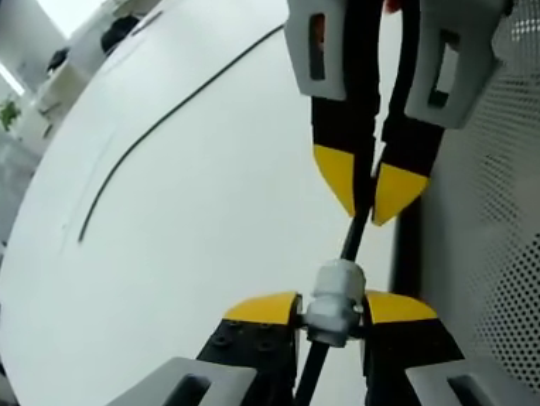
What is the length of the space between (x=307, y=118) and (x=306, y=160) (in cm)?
5.7

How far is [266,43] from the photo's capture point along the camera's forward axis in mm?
441

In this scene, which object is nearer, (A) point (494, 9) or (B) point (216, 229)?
(A) point (494, 9)

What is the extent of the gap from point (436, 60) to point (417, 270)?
0.17 m

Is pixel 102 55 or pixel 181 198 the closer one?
pixel 181 198

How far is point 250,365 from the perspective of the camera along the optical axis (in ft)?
0.24

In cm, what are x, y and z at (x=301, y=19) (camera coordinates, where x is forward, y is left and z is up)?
(8.7, -0.9, 6.2)

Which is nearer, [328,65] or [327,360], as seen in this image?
[328,65]

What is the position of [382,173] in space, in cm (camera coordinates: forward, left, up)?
(10.6, -4.2, 1.1)

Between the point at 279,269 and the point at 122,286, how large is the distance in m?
0.23

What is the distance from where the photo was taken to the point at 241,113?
375mm

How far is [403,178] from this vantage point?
0.10 m

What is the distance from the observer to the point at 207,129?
395mm

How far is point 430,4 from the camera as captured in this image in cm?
5.9

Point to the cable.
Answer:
(355,229)

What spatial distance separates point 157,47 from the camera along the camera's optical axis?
729 millimetres

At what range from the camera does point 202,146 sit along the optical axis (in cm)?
38.2

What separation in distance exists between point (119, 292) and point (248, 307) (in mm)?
317
